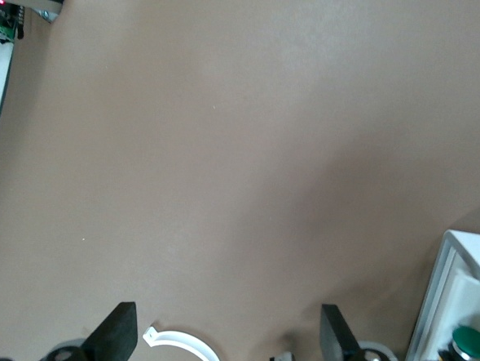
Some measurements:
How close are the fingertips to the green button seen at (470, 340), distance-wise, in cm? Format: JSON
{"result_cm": 38.8}
